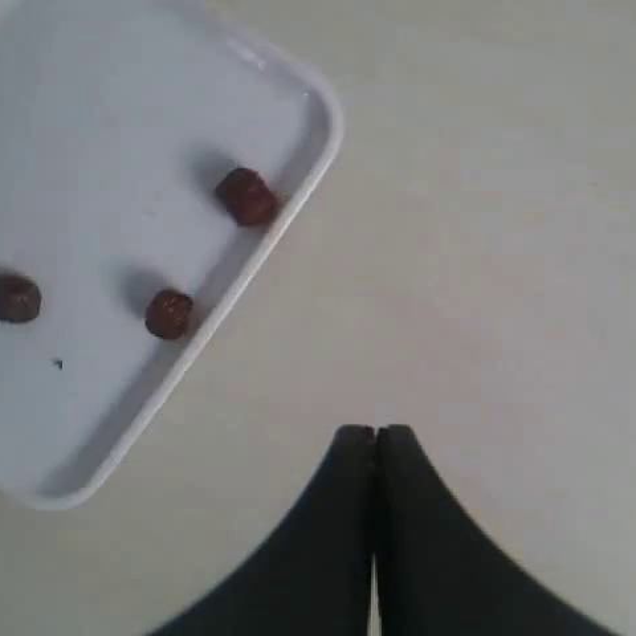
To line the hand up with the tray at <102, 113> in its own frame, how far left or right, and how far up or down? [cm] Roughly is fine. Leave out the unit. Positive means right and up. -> (-13, 4)
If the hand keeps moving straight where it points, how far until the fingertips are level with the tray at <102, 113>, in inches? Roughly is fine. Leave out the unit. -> 9
